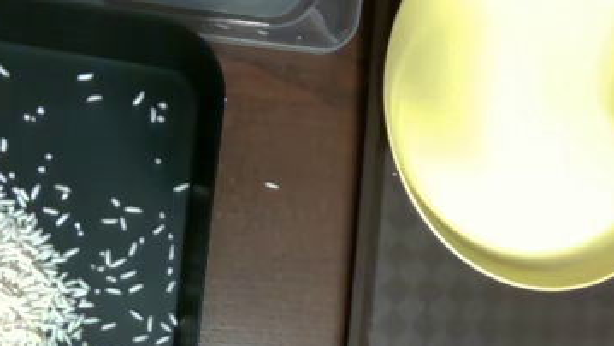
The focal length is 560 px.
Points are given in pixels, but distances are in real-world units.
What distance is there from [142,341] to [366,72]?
0.161 metres

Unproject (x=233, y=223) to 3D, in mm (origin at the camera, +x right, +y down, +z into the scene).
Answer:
(-33, 23, 255)

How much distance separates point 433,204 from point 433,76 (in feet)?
0.205

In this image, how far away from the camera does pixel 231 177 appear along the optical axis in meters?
0.256

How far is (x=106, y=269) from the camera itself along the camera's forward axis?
242 mm

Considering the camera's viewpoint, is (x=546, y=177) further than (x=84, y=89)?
Yes

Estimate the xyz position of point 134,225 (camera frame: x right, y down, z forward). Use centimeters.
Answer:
(-7.5, 2.3, 24.5)

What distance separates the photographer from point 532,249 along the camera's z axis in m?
0.282

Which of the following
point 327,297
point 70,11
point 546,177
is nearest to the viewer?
point 70,11

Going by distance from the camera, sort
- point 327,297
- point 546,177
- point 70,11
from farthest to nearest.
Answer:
point 546,177 > point 327,297 > point 70,11

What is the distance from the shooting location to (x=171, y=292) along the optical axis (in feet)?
0.809

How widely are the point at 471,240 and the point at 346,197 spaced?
6.9 centimetres

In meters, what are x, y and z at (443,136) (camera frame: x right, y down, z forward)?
(0.068, -0.018, 0.274)

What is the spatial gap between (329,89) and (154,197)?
0.094 metres

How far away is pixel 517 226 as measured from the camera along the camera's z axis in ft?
0.922

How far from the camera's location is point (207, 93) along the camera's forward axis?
9.61 inches

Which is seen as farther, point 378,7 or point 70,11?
point 378,7

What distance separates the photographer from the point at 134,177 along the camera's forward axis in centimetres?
24.6

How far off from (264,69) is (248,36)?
1.6cm

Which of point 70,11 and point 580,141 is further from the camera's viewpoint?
point 580,141

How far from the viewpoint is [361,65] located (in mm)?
270

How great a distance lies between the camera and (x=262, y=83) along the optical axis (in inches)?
10.26

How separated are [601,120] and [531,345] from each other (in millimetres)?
125
